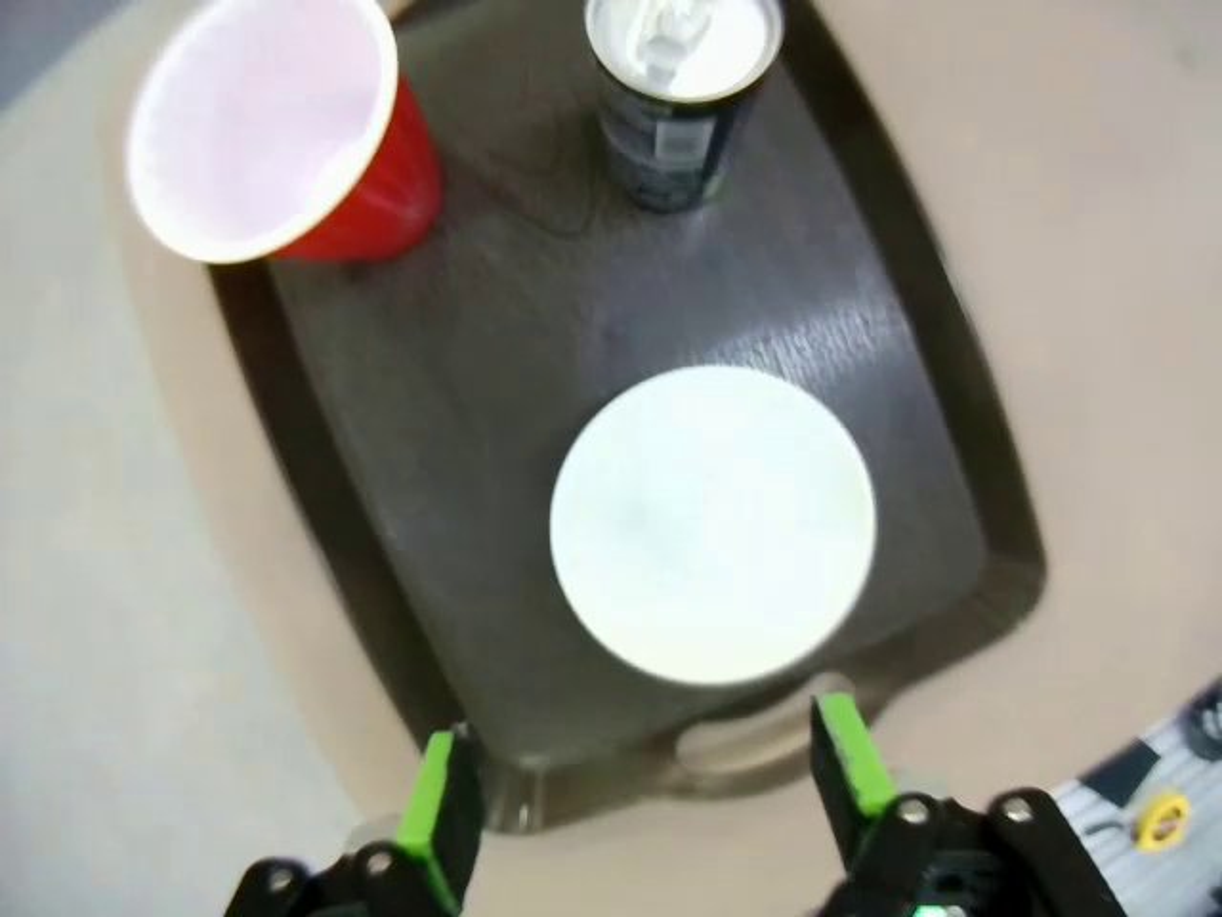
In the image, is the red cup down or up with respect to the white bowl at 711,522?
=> Up
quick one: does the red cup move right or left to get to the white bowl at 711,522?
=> Right
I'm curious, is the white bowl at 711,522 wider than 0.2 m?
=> Nope
